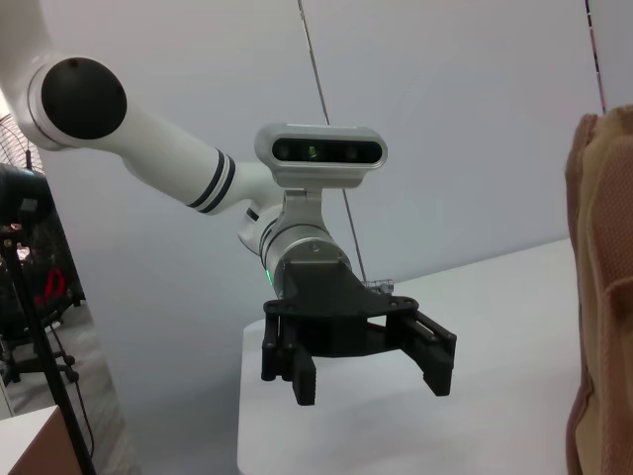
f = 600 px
Question: depth check: the spot at 416,424 beyond the spot at 472,222?
A) Yes
B) No
Answer: B)

Question: Which one's nearer, the spot at 590,309 or the spot at 30,368?
A) the spot at 30,368
B) the spot at 590,309
Answer: B)

Question: Which has the lower depth value, the spot at 173,284 or the spot at 560,330?
A) the spot at 173,284
B) the spot at 560,330
Answer: B)

Question: Distance, the spot at 472,222 to the spot at 590,309?
A) 908 mm
B) 624 mm
Answer: B)

